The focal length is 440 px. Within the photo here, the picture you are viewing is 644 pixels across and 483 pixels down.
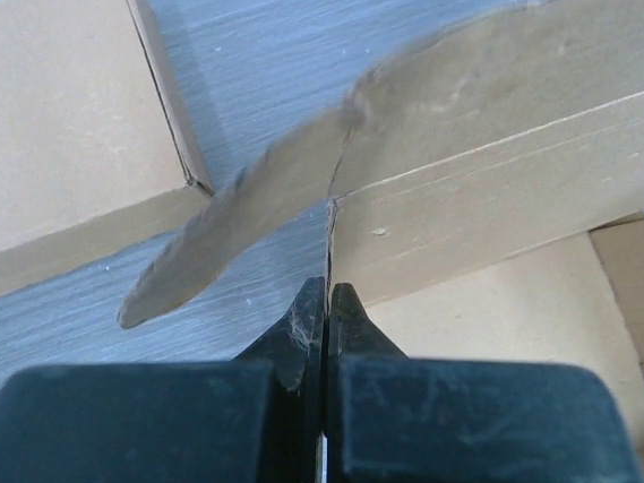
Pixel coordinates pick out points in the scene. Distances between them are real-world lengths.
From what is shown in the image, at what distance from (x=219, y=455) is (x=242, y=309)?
1.126 ft

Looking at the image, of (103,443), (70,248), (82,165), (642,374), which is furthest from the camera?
(642,374)

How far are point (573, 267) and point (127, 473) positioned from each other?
41.6 cm

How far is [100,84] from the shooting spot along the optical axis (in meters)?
0.319

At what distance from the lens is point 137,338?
36.4 cm

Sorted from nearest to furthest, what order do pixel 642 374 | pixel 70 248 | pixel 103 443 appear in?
pixel 103 443 → pixel 70 248 → pixel 642 374

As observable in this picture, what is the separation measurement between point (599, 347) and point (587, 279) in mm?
58

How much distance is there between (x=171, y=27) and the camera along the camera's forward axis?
1.266 feet

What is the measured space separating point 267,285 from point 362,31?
237mm

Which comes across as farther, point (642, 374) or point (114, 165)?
point (642, 374)

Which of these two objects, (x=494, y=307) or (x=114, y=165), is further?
(x=494, y=307)

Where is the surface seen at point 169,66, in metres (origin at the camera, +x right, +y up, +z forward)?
(-0.128, 0.147, 0.370)

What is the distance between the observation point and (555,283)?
14.80 inches

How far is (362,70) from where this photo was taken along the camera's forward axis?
0.383 meters

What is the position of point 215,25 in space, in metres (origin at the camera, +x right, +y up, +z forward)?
(-0.094, 0.190, 0.387)

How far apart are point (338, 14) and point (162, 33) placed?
0.512 feet

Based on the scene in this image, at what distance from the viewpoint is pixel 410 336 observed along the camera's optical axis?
0.363 meters

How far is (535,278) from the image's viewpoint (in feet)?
1.227

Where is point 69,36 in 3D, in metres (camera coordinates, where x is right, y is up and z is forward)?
(-0.185, 0.150, 0.322)

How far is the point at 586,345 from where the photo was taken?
1.227ft

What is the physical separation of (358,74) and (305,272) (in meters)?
0.178

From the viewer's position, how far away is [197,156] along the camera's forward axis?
34.7 centimetres

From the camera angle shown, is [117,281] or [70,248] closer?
[70,248]
